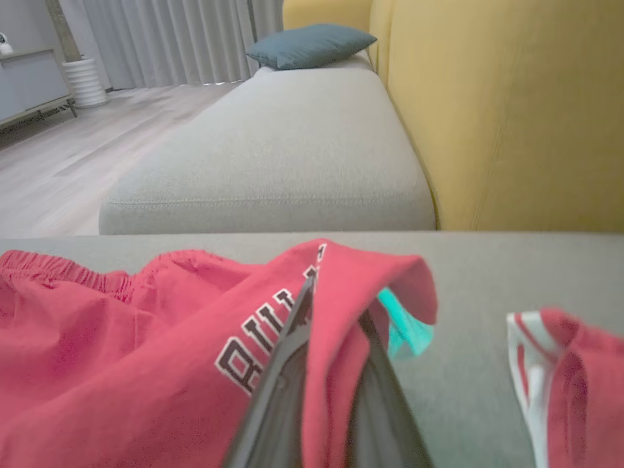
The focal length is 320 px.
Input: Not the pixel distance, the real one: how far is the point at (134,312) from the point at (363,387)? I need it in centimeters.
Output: 15.0 cm
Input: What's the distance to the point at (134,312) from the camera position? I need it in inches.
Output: 6.7 in
